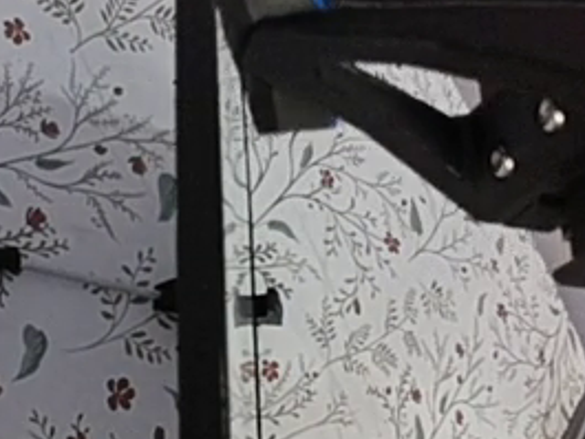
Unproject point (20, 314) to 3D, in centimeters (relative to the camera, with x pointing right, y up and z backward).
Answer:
(-12.2, -4.3, -32.1)

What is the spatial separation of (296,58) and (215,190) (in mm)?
52

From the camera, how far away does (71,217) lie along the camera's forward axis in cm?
36.1

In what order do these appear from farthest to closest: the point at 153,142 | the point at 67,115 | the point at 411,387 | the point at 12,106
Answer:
1. the point at 411,387
2. the point at 153,142
3. the point at 67,115
4. the point at 12,106

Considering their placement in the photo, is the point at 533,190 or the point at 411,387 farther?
the point at 411,387

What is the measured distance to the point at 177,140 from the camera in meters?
0.096

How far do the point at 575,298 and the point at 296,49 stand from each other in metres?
0.782

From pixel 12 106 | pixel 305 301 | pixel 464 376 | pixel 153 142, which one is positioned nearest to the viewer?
pixel 12 106

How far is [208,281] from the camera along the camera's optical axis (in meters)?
0.089

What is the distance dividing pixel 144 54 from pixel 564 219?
1.088 ft

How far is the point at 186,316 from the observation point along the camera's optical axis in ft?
0.287

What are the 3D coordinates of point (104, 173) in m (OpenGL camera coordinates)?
(-0.099, 0.025, -0.388)

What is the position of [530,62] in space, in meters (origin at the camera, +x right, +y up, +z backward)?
(0.044, 0.028, -0.131)

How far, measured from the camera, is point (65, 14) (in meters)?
0.408

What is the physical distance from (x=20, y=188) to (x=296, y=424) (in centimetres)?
20.3

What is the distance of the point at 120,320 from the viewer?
0.359 meters

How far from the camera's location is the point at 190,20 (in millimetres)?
104

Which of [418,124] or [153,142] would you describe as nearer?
[418,124]

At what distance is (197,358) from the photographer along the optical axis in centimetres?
8.6

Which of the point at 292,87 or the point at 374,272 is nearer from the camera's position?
the point at 292,87

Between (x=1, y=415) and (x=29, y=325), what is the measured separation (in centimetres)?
4.5

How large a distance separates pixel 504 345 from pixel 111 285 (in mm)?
399

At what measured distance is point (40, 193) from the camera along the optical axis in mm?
353
